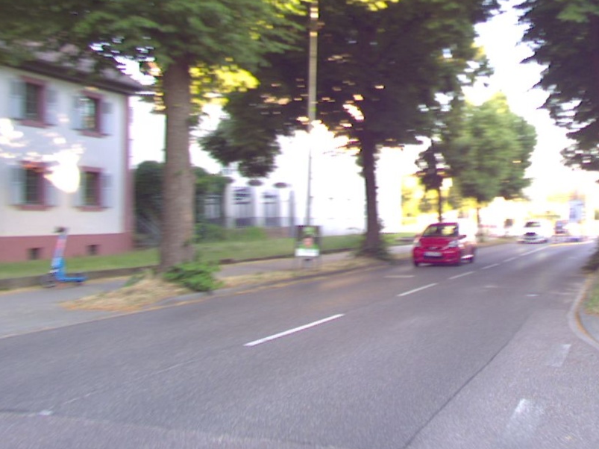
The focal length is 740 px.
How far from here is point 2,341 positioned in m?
10.5

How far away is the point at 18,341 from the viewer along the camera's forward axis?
10.5 m

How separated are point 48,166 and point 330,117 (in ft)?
38.3

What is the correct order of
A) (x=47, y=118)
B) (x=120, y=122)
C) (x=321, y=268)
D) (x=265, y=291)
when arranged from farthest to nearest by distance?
(x=120, y=122) → (x=47, y=118) → (x=321, y=268) → (x=265, y=291)

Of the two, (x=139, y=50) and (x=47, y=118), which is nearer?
(x=139, y=50)

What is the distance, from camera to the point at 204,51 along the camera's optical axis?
14.7 m

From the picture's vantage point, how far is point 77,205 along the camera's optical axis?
3167 cm

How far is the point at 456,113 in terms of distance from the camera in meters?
36.2

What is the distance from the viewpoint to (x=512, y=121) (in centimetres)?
5217

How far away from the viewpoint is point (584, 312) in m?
11.7

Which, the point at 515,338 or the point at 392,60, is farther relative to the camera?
the point at 392,60

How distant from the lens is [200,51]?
14.6m

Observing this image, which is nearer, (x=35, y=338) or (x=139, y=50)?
(x=35, y=338)

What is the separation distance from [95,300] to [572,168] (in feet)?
80.7

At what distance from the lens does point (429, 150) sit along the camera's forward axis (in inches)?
1414

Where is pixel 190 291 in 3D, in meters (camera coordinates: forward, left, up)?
(14.49, 1.93, -1.21)

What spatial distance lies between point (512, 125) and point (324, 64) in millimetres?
31922

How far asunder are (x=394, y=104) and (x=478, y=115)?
20.3 m

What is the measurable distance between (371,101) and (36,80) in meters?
12.6

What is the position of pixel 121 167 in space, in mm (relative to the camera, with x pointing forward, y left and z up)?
(34105, 7390, 2411)

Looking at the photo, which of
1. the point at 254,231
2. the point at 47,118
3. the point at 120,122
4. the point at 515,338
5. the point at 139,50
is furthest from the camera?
the point at 254,231

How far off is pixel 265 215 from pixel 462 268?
29063mm

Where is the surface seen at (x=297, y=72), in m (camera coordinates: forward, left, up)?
(24.17, 0.00, 4.71)
